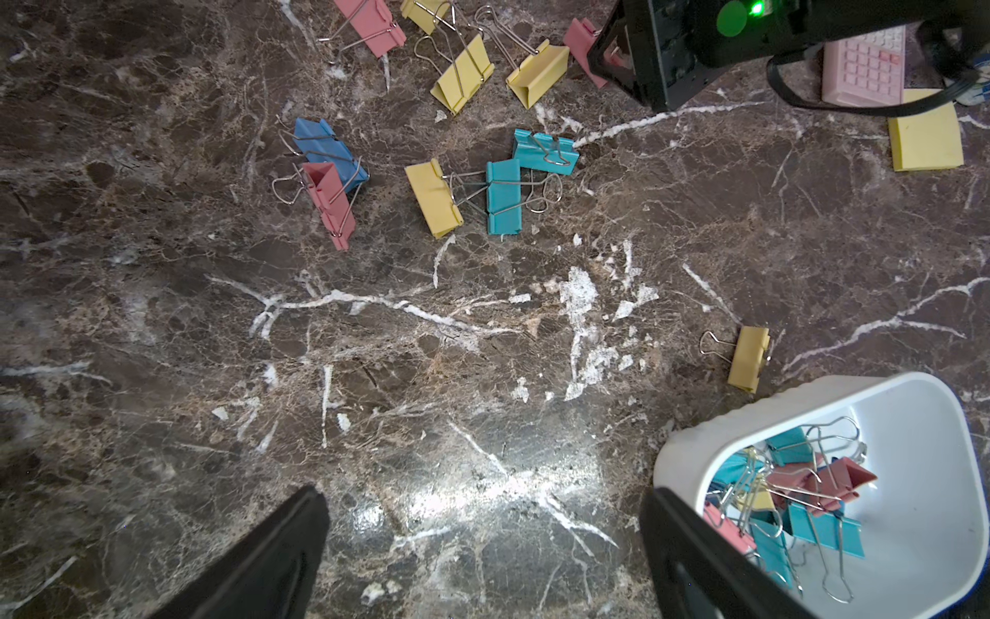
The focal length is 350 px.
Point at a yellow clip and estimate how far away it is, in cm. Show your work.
Pixel: (431, 190)
Opposite edges: (420, 164), (449, 231)
Size in pixels = √((449 - 420)² + (231 - 164)²) = 73 px
True size ≈ 5.1 cm
Distance = focal length × true size / size in pixels = 350 × 5.1 / 73 = 24.5 cm
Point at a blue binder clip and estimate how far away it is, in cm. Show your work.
Pixel: (548, 153)
Opposite edges: (515, 147), (578, 158)
Size in pixels = √((578 - 515)² + (158 - 147)²) = 64 px
True size ≈ 5.2 cm
Distance = focal length × true size / size in pixels = 350 × 5.2 / 64 = 28.4 cm
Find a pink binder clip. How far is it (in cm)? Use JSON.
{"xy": [582, 33], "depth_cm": 28.8}
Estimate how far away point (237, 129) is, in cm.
25.4
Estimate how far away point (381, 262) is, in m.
0.266
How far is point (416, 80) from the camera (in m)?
0.277
